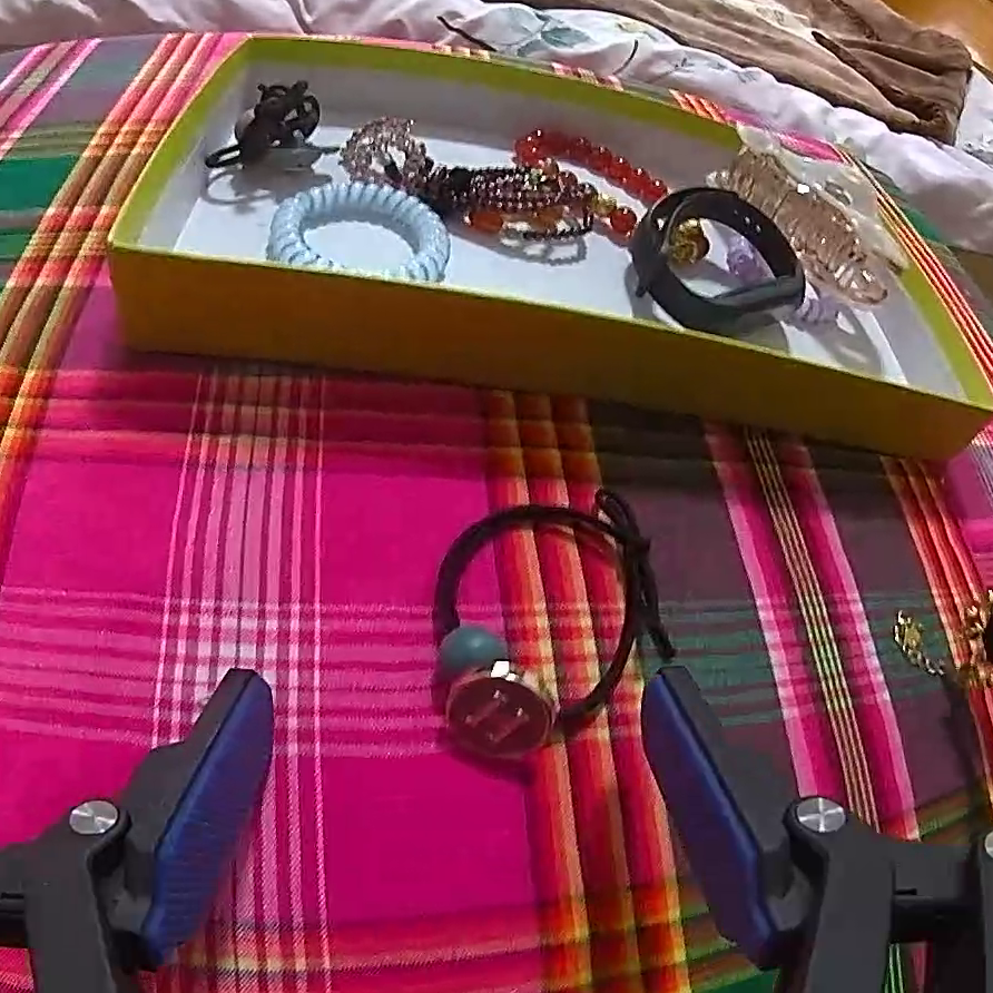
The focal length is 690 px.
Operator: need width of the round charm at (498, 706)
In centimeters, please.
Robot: I'd estimate 2.0 centimeters.
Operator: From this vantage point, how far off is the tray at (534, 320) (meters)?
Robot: The camera is 0.156 meters from the tray at (534, 320).
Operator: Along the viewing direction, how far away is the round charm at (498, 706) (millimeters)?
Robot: Maybe 121 millimeters.
